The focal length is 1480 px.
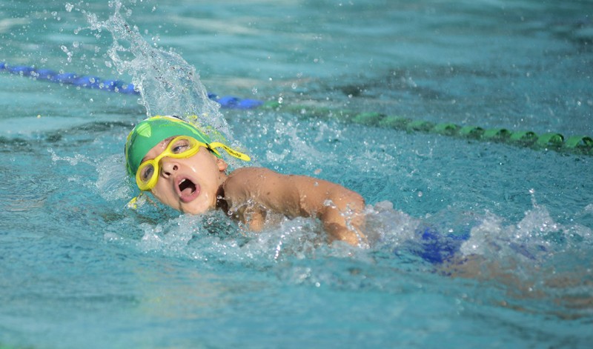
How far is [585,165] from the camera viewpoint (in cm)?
753

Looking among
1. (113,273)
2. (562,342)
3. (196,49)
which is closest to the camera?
(562,342)

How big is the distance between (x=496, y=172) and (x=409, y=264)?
2.85 meters

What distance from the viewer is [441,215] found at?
18.5 feet

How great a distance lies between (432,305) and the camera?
12.4 ft

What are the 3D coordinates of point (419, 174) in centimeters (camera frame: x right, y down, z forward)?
(61, 0, 733)

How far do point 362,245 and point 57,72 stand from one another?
7.53 metres

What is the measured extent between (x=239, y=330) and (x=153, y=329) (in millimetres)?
216

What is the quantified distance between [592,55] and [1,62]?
493 centimetres

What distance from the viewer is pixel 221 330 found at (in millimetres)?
3537

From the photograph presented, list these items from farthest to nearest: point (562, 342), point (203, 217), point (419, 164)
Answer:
point (419, 164), point (203, 217), point (562, 342)

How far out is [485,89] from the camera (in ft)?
36.2

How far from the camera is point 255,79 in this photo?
12180mm

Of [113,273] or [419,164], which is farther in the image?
[419,164]

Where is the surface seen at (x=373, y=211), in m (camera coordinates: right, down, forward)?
(0.26, 0.12, 4.98)

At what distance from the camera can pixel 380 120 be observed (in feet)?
31.5

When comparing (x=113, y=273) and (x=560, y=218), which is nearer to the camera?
(x=113, y=273)

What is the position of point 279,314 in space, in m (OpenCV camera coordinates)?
(-0.04, 0.35, 3.75)

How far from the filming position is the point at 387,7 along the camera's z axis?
50.3 ft

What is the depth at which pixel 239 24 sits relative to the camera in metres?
14.7

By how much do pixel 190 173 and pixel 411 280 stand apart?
1.50m

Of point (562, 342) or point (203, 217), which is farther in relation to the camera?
point (203, 217)

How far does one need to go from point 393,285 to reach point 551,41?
955 cm
